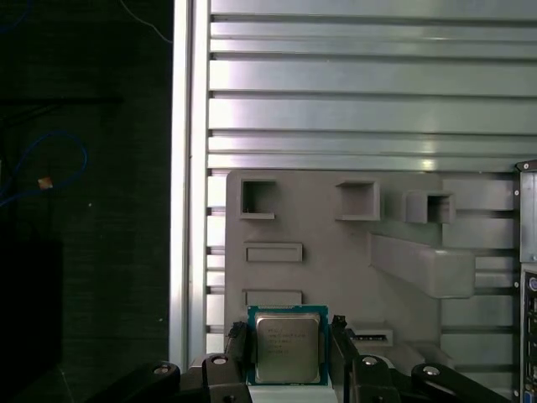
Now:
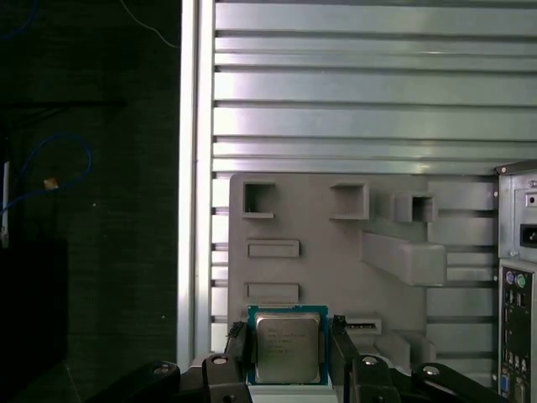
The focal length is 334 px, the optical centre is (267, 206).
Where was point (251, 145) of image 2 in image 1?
[249, 139]
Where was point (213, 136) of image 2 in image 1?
[208, 129]
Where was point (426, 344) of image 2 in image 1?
[443, 358]
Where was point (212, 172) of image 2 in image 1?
[208, 169]
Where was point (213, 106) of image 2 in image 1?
[208, 97]
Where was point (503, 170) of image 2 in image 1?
[526, 166]
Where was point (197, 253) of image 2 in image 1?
[191, 257]
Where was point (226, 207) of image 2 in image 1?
[223, 207]
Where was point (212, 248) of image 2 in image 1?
[207, 252]
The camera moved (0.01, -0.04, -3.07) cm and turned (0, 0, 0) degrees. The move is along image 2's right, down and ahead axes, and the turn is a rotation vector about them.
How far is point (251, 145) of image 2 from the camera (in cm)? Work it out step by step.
In image 1: (249, 139)
Lens distortion: small
With the camera's turn undone = (249, 139) rotated by (0, 0, 0) degrees = (249, 139)
Parallax in y = 139 − 145 = -6 px, too small to triangulate
Depth ≈ 37.3 cm
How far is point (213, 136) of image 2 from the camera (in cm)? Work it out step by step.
In image 1: (208, 129)
Lens distortion: small
With the camera's turn undone = (208, 129) rotated by (0, 0, 0) degrees = (208, 129)
Parallax in y = 129 − 136 = -7 px, too small to triangulate
Depth ≈ 37.3 cm
